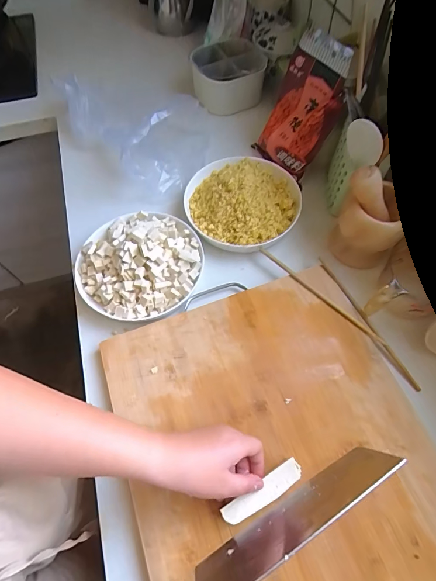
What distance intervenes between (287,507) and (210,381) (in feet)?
0.55

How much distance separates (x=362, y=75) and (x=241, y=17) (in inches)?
14.97

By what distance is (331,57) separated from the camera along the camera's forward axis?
0.49 m

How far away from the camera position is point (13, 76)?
811 millimetres

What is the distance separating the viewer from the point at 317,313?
0.49 metres

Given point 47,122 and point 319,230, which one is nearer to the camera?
point 319,230

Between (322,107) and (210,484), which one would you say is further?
(322,107)

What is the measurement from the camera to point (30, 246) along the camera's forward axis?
3.603ft

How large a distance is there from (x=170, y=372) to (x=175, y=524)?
0.17 metres

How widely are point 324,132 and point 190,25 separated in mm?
525

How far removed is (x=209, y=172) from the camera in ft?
2.02

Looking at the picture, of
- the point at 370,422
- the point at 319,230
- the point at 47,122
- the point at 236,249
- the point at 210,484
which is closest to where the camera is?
the point at 210,484

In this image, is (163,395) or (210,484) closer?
(210,484)

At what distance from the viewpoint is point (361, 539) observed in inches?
14.18

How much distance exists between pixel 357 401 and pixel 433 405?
140mm

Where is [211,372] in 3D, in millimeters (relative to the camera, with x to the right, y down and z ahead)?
(-9, 113, 455)

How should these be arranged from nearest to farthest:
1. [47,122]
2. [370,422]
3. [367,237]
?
[370,422] < [367,237] < [47,122]

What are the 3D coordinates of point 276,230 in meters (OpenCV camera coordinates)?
(0.097, -0.099, 0.547)

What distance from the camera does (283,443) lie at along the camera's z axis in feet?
1.34

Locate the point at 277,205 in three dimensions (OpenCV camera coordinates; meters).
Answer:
(0.102, -0.147, 0.568)

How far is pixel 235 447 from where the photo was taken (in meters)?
0.35

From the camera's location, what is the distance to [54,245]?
1129mm

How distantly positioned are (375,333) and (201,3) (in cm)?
82.8
